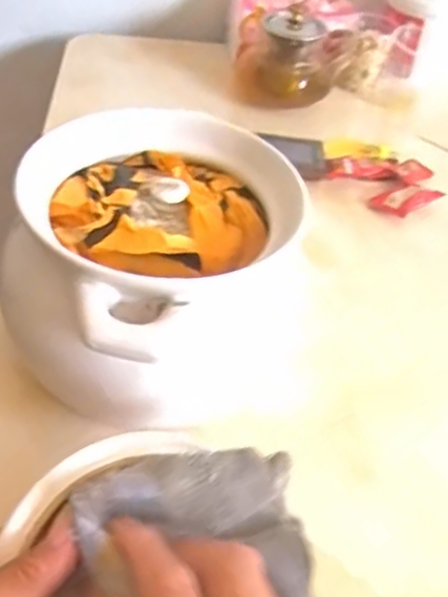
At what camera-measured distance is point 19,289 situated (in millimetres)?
403

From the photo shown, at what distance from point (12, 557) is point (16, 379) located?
17.3 centimetres

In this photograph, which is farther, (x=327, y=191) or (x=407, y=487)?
(x=327, y=191)

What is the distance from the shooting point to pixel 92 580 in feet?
0.889

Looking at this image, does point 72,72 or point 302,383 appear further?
point 72,72

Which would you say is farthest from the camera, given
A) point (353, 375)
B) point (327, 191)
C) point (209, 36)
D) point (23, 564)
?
point (209, 36)

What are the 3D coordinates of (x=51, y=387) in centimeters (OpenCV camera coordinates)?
(-11.7, 6.1, 42.9)

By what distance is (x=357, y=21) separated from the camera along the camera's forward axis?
81.1 cm

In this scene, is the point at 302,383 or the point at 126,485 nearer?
the point at 126,485

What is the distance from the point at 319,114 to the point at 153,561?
0.627 metres

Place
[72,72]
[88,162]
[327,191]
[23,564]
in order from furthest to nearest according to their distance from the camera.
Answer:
[72,72] > [327,191] > [88,162] > [23,564]

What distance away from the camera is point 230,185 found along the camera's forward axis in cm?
45.0

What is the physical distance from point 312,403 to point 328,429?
2.1 cm

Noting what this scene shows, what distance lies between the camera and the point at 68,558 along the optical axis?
0.894 feet

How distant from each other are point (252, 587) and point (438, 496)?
9.18 inches

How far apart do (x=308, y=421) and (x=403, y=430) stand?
2.97 inches

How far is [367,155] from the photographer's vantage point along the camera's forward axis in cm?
70.0

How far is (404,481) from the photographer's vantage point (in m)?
0.454

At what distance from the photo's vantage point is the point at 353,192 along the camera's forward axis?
665 mm

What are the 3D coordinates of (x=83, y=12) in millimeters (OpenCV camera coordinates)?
(-215, -436, 980)

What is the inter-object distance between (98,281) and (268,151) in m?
0.145

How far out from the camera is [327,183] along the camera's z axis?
2.187 ft

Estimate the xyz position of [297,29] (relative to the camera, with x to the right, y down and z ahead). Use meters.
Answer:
(0.078, -0.290, 0.722)
